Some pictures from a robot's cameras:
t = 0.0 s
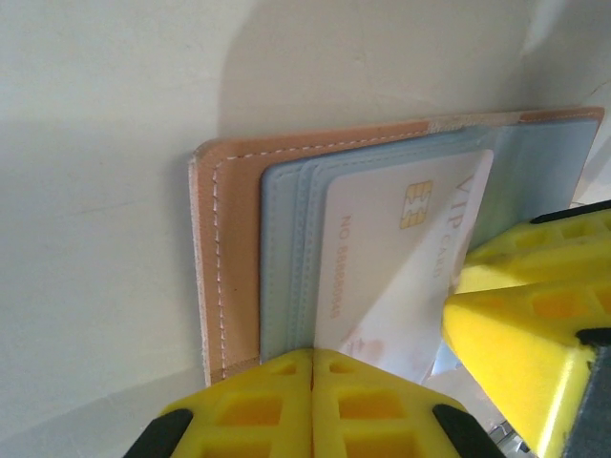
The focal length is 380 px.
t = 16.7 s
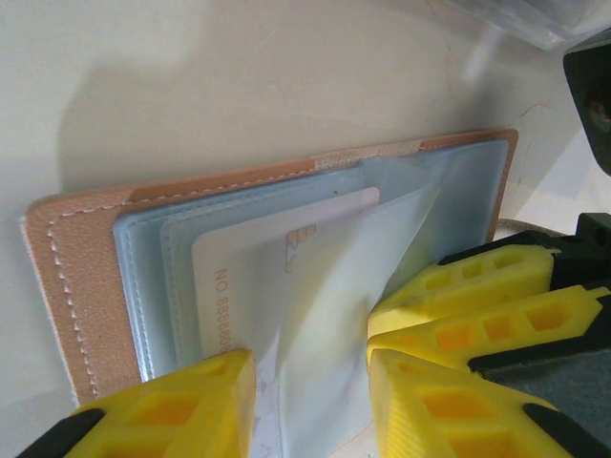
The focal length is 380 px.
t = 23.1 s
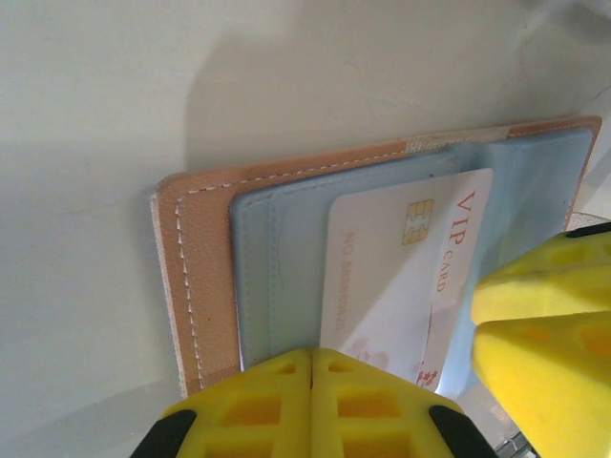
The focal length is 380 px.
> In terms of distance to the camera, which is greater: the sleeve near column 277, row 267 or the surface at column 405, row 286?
the surface at column 405, row 286
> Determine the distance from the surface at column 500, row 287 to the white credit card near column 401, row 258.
37 mm
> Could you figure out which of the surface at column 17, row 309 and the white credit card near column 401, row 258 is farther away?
the white credit card near column 401, row 258
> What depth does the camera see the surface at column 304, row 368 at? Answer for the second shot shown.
118 mm
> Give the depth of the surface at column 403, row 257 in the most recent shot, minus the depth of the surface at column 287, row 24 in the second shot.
22 mm
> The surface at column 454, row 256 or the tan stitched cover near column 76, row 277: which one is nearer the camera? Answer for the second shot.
the tan stitched cover near column 76, row 277
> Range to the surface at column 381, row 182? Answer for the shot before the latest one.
109 mm
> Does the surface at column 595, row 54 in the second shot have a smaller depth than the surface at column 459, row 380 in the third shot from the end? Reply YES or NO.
YES
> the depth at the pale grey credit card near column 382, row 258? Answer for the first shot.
89 mm
